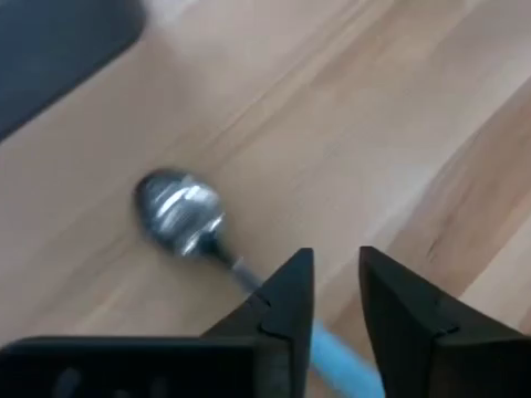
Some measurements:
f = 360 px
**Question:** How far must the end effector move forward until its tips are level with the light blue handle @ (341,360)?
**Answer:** 1.3 centimeters.

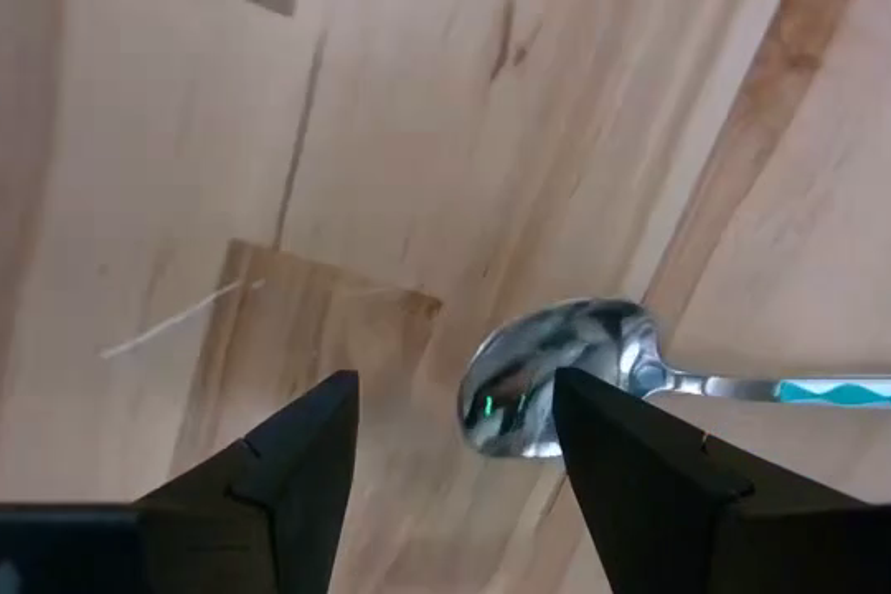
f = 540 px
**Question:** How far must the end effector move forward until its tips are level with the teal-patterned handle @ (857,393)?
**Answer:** 2.1 centimeters.

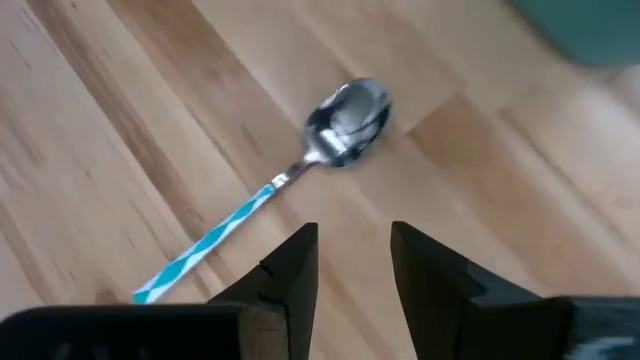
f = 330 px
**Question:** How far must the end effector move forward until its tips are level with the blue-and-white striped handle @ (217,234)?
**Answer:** 6.1 centimeters.

